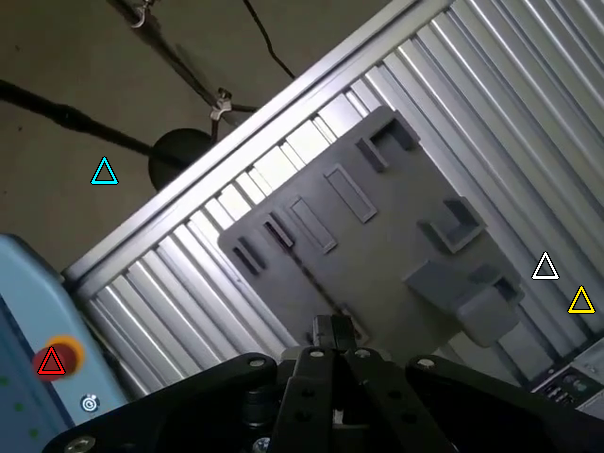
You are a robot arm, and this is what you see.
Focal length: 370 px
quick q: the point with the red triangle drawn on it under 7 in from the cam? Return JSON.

{"result": false}

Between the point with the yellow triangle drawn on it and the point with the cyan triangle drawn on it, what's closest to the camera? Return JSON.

{"result": "point with the yellow triangle drawn on it"}

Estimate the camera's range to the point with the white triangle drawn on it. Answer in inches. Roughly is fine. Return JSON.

{"result_in": 14}

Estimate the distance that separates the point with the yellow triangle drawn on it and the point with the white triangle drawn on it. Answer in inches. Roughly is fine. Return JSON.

{"result_in": 2}

